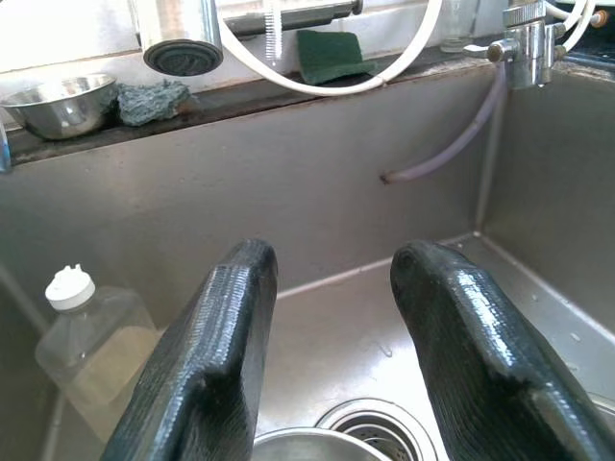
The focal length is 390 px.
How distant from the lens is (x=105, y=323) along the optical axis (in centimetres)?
28.9

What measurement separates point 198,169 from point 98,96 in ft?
0.303

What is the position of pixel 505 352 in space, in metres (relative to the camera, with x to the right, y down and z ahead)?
(0.030, 0.018, 0.058)

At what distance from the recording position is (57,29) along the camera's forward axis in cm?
30.7

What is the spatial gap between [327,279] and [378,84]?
0.227 m

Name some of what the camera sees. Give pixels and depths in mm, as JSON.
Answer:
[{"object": "white cap", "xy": [70, 288], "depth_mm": 259}, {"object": "grey scrubber", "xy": [154, 101], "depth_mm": 306}]

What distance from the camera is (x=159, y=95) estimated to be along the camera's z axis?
0.311 m

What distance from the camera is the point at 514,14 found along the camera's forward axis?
245 mm

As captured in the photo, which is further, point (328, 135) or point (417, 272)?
point (328, 135)

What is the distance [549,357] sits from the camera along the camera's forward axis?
5.8 cm

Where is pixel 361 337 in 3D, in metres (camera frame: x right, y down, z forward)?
(0.056, 0.110, 0.406)

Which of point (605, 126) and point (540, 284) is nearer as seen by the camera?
point (605, 126)

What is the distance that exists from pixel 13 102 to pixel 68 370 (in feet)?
0.705

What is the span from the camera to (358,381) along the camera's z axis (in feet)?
1.211

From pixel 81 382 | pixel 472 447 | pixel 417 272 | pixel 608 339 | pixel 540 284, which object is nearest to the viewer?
pixel 472 447

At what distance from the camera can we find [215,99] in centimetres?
35.0

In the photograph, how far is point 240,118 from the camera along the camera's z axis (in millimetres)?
325

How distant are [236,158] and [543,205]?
316 millimetres
